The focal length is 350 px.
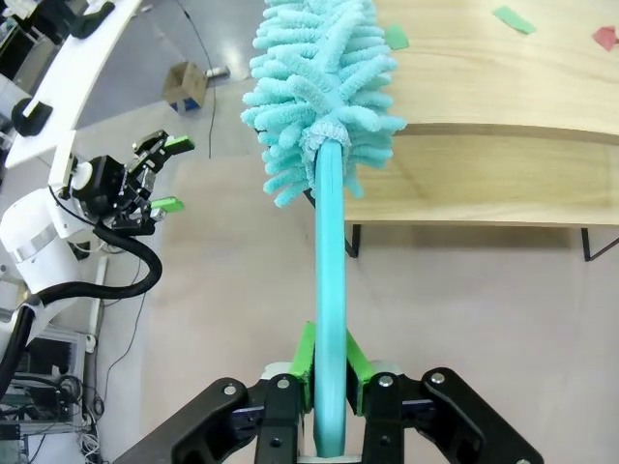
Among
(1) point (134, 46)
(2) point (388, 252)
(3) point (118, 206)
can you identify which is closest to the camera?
(3) point (118, 206)

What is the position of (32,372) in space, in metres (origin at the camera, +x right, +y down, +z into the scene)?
(-1.665, 0.805, 1.527)

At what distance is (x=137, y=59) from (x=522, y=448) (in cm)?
329.4

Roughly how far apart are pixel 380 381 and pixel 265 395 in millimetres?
37

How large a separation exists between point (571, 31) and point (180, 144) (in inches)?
18.37

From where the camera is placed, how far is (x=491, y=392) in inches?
17.00

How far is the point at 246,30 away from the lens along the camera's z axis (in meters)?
2.158

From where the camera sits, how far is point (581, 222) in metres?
0.316

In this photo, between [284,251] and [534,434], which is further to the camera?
[284,251]

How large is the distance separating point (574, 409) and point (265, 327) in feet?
1.731

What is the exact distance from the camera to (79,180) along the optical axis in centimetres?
39.5

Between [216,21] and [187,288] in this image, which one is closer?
[187,288]

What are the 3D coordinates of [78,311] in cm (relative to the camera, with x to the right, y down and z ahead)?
(-140.9, 44.5, 179.9)

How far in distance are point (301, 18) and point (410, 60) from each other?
4.60 inches

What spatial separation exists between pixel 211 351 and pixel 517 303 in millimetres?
513

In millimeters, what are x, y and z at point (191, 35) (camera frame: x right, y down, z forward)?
(-932, -1630, 2352)

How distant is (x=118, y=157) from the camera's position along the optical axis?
216.8 cm

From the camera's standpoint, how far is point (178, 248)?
664 millimetres

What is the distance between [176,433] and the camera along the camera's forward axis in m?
0.082

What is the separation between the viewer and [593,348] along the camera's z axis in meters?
0.393

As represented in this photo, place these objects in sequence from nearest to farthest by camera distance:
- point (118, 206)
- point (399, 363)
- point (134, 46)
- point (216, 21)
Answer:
1. point (118, 206)
2. point (399, 363)
3. point (216, 21)
4. point (134, 46)

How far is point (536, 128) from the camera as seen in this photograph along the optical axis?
0.189 meters

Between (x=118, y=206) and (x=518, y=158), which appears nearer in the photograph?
(x=518, y=158)
